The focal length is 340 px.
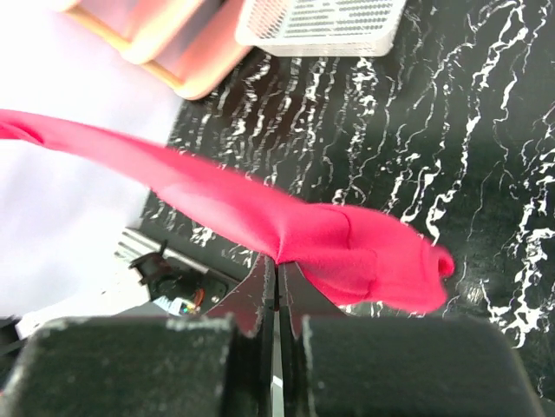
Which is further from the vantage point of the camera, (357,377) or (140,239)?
(140,239)

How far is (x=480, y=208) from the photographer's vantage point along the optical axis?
513 mm

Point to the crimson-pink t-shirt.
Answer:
[355,248]

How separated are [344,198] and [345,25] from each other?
0.376 metres

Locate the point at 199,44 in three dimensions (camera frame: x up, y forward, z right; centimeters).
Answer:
(44.8, 90.5, -21.7)

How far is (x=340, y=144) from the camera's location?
2.161ft

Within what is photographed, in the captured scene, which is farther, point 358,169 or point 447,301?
point 358,169

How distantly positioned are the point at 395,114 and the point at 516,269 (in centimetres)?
32.1

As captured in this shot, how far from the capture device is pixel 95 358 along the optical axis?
32 mm

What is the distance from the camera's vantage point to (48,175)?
75.1 cm

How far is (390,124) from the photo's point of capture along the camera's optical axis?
0.616 m

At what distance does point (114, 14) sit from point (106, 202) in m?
0.447

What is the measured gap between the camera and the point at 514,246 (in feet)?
1.579

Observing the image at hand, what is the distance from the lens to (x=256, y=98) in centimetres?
79.7

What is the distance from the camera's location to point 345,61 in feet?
2.278

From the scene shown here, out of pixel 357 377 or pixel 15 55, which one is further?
pixel 15 55

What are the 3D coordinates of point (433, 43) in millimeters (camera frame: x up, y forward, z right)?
(306, 609, 276)

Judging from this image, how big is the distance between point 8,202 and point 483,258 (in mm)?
898
